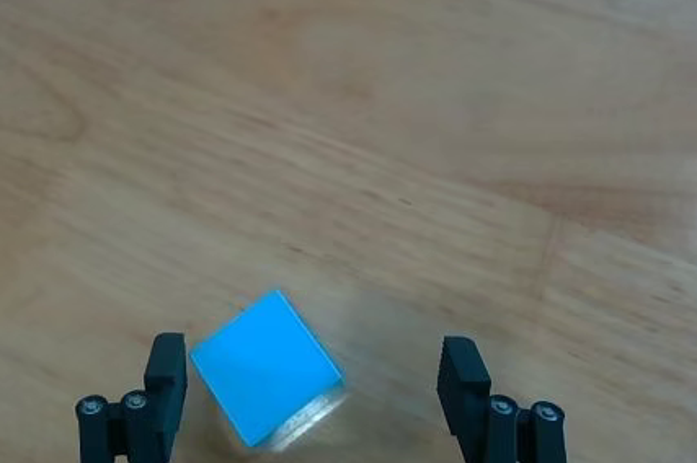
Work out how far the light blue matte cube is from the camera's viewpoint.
Around 0.170 meters.
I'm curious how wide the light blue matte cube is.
About 0.030 meters.
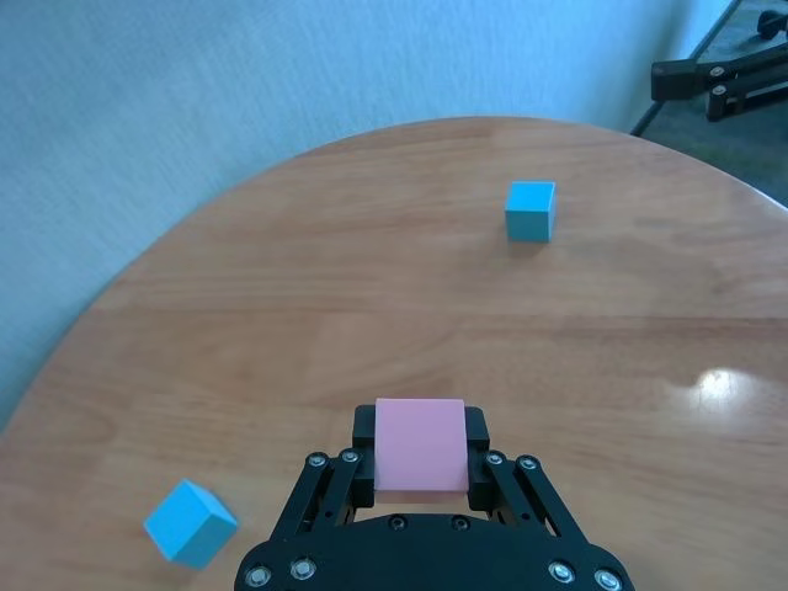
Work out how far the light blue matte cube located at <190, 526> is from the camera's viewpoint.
Around 0.254 meters.
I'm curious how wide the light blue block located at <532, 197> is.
About 0.033 meters.
